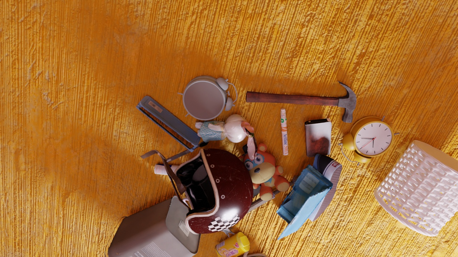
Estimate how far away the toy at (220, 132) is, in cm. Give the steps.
Edge pixels: (195, 123), (256, 146)
Physical size ≈ 18.8 cm
Apparent size = √((256 - 195)² + (146 - 123)²) = 65 px
Focal length ≈ 330 px
Depth = focal length · physical size / apparent size = 330 · 18.8 / 65 = 95.4 cm
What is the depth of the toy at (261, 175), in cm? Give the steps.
Edge pixels: (258, 145), (284, 191)
Physical size ≈ 15.9 cm
Apparent size = √((284 - 258)² + (191 - 145)²) = 53 px
Depth = focal length · physical size / apparent size = 330 · 15.9 / 53 = 99.0 cm
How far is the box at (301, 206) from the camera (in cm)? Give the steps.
Edge pixels: (325, 177), (277, 239)
Physical size ≈ 22.9 cm
Apparent size = √((325 - 277)² + (239 - 177)²) = 78 px
Depth = focal length · physical size / apparent size = 330 · 22.9 / 78 = 96.9 cm
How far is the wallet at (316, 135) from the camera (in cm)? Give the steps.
Edge pixels: (314, 119), (314, 156)
Physical size ≈ 10.5 cm
Apparent size = 156 - 119 = 37 px
Depth = focal length · physical size / apparent size = 330 · 10.5 / 37 = 93.6 cm
